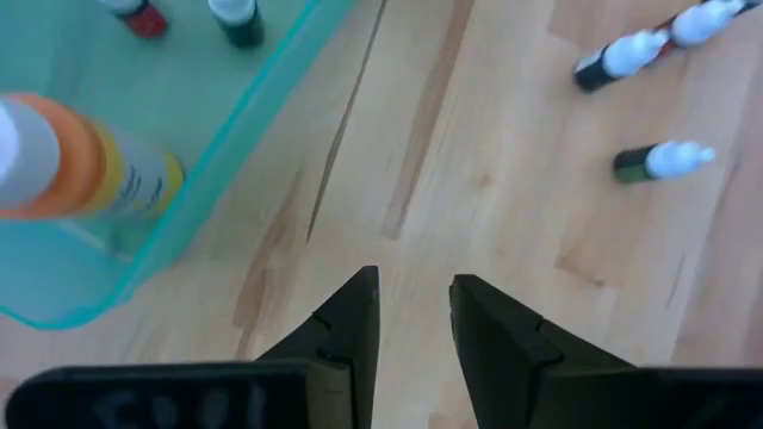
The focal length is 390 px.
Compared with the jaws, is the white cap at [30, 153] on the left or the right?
left

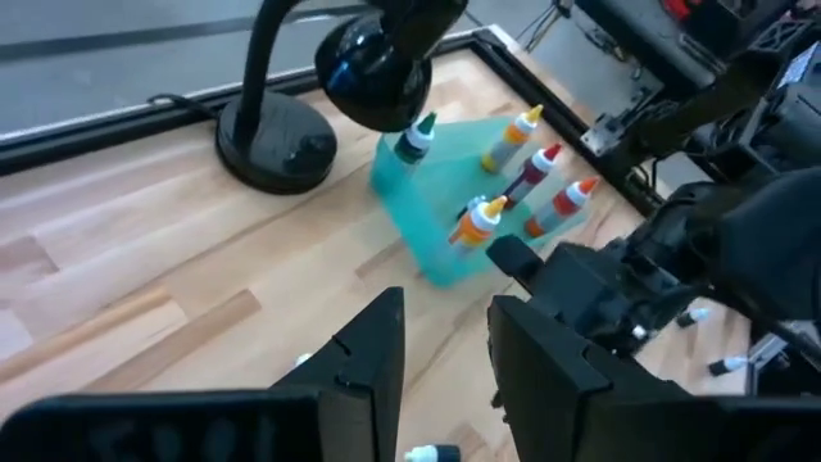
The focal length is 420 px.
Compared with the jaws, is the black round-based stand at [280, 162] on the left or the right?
left

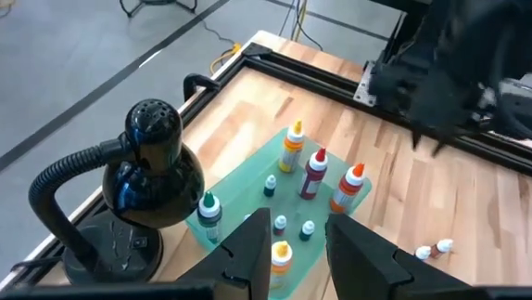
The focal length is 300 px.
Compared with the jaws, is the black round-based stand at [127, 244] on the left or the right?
left

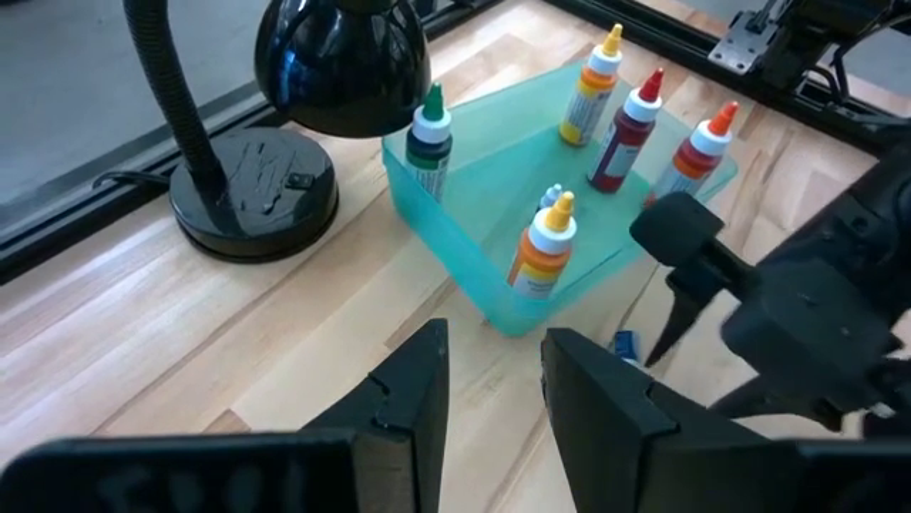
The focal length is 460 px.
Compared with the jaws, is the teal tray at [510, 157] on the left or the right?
right

